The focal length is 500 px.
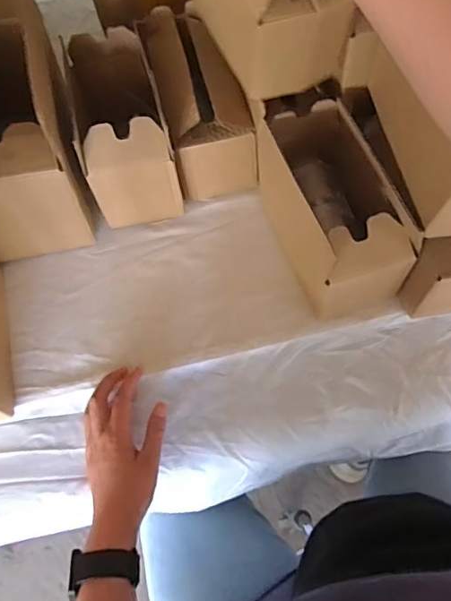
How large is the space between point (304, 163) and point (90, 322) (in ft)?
0.992

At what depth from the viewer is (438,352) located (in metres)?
0.568

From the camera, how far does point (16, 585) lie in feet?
3.567

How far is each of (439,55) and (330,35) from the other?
0.211 metres

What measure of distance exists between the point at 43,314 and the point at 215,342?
201 millimetres

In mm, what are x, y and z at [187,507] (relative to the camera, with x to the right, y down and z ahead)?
(-45, 241, 634)

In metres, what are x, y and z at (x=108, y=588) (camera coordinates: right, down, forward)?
(-0.094, 0.228, 0.438)

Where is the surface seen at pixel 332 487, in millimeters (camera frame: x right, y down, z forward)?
(222, 382, 1103)

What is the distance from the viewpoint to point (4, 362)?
56.3 centimetres

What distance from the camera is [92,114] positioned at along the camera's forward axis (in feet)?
2.042

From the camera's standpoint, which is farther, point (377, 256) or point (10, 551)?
point (10, 551)

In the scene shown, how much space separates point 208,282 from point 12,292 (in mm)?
230

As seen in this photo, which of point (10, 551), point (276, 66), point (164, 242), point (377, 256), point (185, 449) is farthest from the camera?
point (10, 551)

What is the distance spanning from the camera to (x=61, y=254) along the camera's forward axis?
2.008ft

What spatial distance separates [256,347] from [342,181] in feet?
0.710

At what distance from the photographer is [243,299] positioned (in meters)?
0.589

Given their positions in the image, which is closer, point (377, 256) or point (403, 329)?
point (377, 256)

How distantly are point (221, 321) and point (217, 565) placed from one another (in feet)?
0.889

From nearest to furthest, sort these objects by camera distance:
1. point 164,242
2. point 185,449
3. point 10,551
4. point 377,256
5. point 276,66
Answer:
point 276,66
point 377,256
point 185,449
point 164,242
point 10,551

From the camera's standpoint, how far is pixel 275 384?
0.560m

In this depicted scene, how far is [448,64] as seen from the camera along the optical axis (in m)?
0.225

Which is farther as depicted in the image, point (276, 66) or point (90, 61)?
point (90, 61)

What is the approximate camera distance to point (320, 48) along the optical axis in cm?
41.6
